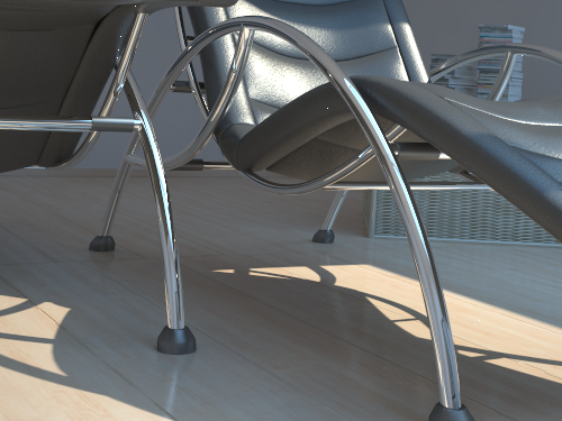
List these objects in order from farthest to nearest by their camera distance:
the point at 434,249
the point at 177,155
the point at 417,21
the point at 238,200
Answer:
the point at 417,21, the point at 238,200, the point at 434,249, the point at 177,155

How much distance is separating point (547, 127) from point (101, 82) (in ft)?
3.30

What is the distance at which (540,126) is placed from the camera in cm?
183

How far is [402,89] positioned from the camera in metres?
1.75

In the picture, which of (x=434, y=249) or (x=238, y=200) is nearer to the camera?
(x=434, y=249)

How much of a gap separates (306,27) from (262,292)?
740 millimetres

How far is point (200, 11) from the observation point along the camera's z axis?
8.34ft

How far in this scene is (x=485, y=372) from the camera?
1.90 meters

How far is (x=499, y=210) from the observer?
11.6 feet

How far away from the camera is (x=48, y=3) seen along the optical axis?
160 centimetres

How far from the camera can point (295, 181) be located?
5.55 meters

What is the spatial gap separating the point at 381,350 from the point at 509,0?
3.08 metres

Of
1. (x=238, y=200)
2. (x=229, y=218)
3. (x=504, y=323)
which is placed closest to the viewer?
(x=504, y=323)

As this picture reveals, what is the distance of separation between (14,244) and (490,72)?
1781 millimetres

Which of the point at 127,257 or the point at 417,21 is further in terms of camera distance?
the point at 417,21

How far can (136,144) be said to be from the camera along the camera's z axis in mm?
2792

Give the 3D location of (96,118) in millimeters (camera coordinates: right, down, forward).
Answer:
(-377, -190, 2081)

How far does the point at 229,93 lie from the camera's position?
88.8 inches

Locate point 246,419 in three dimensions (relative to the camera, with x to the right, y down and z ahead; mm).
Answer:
(-51, 322, 1591)

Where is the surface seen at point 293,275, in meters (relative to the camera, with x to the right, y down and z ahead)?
(0.04, 0.18, 2.79)

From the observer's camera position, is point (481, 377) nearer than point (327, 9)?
Yes

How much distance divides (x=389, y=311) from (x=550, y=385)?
0.61 meters

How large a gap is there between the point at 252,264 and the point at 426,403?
1.29 m
